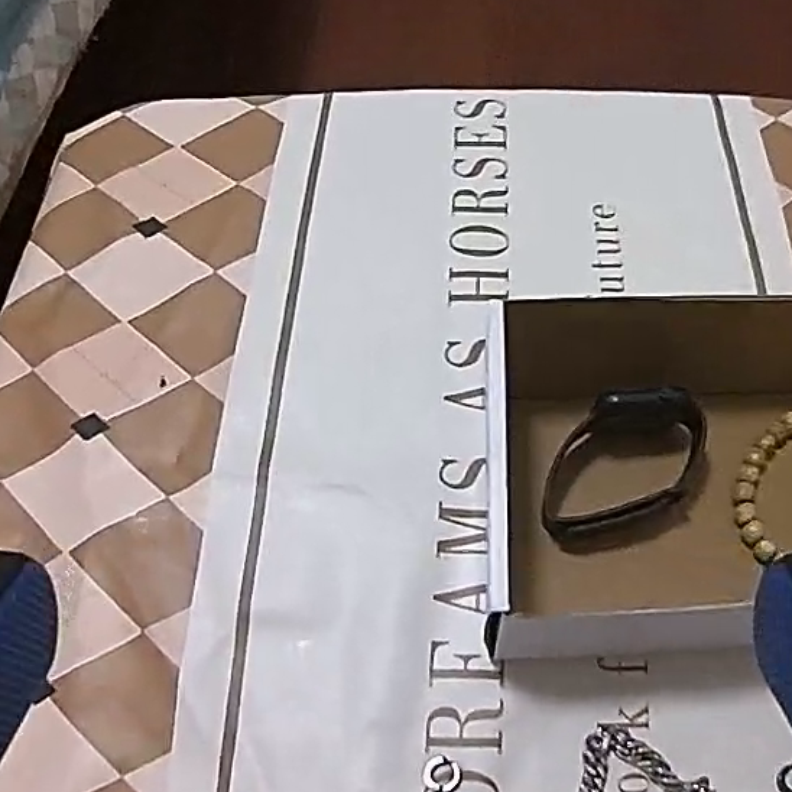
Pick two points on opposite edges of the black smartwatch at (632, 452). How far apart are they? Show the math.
Actual size ≈ 7.2 cm
Edge pixels: (545, 485), (704, 427)
Apparent size = √((704 − 545)² + (485 − 427)²) = 169 px
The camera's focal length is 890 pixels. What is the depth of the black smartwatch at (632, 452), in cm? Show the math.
Depth = focal length × actual size ÷ apparent size = 890 × 7.2 ÷ 169 = 37.9 cm
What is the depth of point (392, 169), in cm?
46.9
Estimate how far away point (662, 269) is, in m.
0.421
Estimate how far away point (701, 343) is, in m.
0.345
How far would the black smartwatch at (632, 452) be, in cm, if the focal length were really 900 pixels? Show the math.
Depth = focal length × actual size ÷ apparent size = 900 × 7.2 ÷ 169 = 38.3 cm
